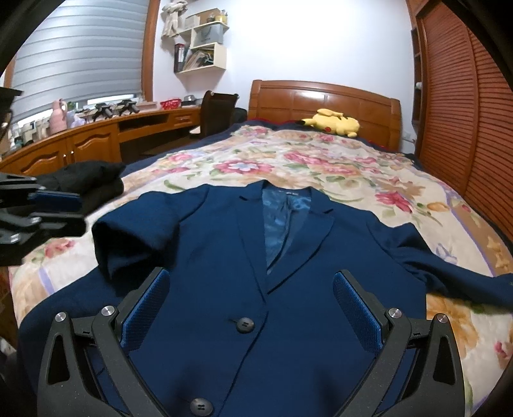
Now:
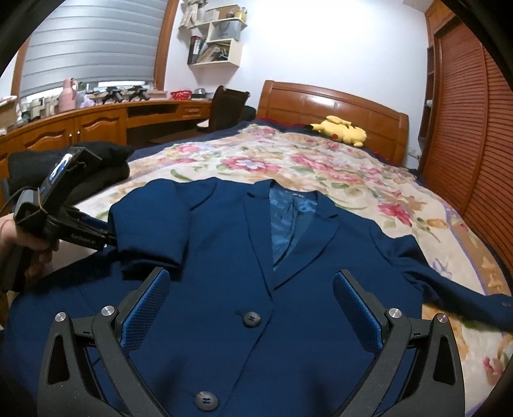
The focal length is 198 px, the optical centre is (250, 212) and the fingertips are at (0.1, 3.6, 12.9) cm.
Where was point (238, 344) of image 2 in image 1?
[231, 350]
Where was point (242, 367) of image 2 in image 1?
[236, 373]
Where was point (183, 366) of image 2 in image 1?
[177, 374]
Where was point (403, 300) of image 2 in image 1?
[405, 292]
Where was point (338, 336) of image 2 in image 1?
[335, 337]
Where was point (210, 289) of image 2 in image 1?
[202, 297]
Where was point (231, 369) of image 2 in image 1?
[225, 374]
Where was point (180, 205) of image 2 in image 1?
[170, 216]
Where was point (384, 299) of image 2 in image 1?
[384, 296]
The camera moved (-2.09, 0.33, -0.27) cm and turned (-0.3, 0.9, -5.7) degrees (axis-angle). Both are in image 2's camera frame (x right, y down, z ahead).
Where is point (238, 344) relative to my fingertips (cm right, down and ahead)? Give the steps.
In image 1: (231, 350)
Lens distortion: too large to triangulate
Estimated depth ≈ 15.4 cm
Right of the camera ≈ -1.2 cm
Down from the camera ≈ 12.2 cm
From the fingertips = (right, down, depth) − fingertips = (-1.2, 12.2, 15.4) − (0.1, 3.6, 12.9) = (-1.3, 8.6, 2.5) cm
Between the fingers? no
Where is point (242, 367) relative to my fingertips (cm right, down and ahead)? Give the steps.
In image 1: (236, 373)
Lens distortion: too large to triangulate
Estimated depth ≈ 13.1 cm
Right of the camera ≈ -0.7 cm
Down from the camera ≈ 13.2 cm
From the fingertips = (right, down, depth) − fingertips = (-0.7, 13.2, 13.1) − (0.1, 3.6, 12.9) = (-0.8, 9.6, 0.2) cm
Between the fingers? no
